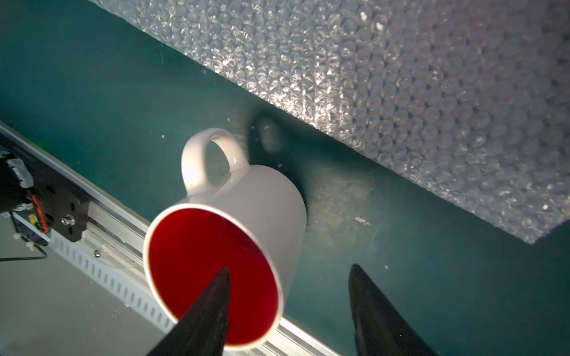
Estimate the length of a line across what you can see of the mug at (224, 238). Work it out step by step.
True size ≈ 7.9 cm
Edge pixels: (162, 212), (295, 269)
Size in pixels = √((295 − 162)² + (269 − 212)²) = 145 px
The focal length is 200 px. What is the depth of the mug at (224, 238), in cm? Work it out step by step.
Distance from the camera = focal length × true size / size in pixels = 200 × 7.9 / 145 = 10.9 cm
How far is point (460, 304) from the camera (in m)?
0.157
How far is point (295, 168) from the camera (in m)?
0.167
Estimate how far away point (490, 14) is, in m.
0.111
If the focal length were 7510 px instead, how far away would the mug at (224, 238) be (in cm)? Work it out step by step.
Distance from the camera = focal length × true size / size in pixels = 7510 × 7.9 / 145 = 409.2 cm
